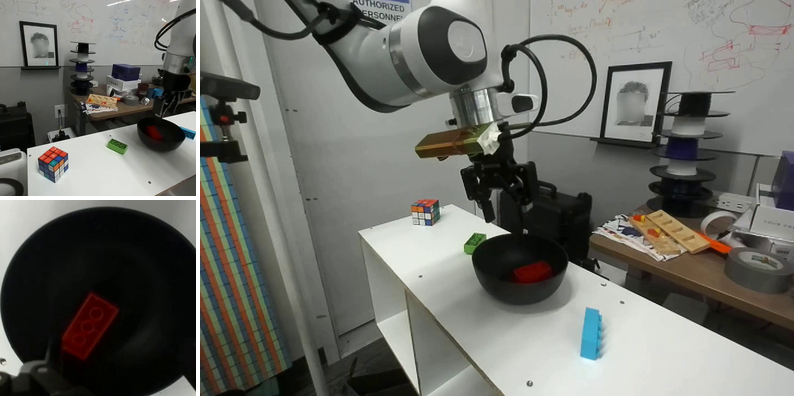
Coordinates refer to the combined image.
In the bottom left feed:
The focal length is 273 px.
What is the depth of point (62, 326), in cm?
29.0
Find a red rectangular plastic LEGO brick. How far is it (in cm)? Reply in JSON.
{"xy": [90, 327], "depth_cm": 26.0}
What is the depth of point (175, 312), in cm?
24.6
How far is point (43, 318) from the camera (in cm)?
27.9
